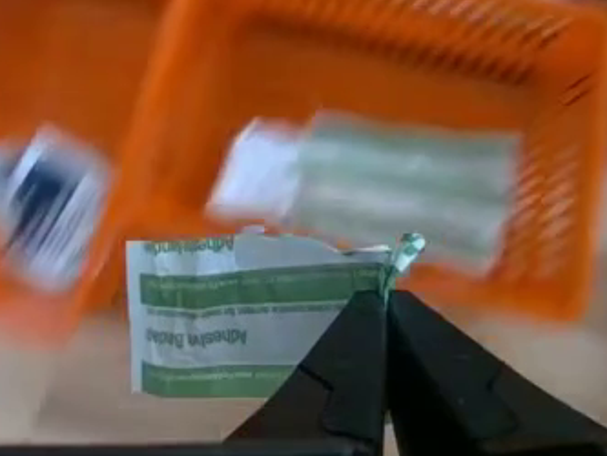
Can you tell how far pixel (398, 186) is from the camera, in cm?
~23 centimeters.
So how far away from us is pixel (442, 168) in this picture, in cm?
~23 centimeters.
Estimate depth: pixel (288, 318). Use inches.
~5 inches.
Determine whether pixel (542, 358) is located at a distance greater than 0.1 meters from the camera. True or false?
True.
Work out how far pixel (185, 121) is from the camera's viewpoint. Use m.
~0.23 meters.
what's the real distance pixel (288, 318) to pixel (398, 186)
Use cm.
~12 centimeters.
